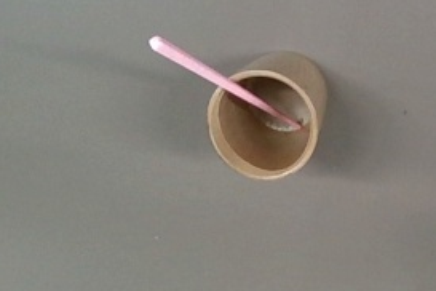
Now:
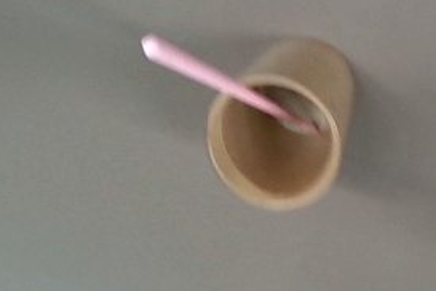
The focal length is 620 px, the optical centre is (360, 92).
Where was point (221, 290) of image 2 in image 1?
[241, 287]
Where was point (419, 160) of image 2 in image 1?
[391, 139]
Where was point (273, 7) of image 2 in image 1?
[248, 30]
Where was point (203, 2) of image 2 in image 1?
[189, 36]
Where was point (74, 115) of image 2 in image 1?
[93, 152]
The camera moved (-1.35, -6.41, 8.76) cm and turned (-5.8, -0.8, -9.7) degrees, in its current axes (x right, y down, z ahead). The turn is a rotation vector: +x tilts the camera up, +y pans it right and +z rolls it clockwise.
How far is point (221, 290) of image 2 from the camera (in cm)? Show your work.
Match in image 1: (241, 287)
Lens distortion: small
Corrected for the turn = (241, 287) rotated by (5.8, 0.8, 9.7) degrees = (228, 199)
Shift in y = 199 - 290 = -91 px
Pixels from centre = 199 - 92 = 107 px
Depth = (focal length * move down - pixels from centre * move ahead) / shift = (620 * (-6.41) - 107 * 8.76) / (-91) = (-3974.2 - 937.32) / (-91) = -4911.52 / (-91) = 54.0 cm
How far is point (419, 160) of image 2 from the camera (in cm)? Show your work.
Match in image 1: (391, 139)
Lens distortion: small
Corrected for the turn = (391, 139) rotated by (5.8, 0.8, 9.7) degrees = (396, 82)
Shift in y = 82 - 160 = -78 px
Pixels from centre = 82 - 92 = -10 px
Depth = (focal length * move down - pixels from centre * move ahead) / shift = (620 * (-6.41) - (-10) * 8.76) / (-78) = (-3974.2 - (-87.6)) / (-78) = -3886.6 / (-78) = 49.8 cm
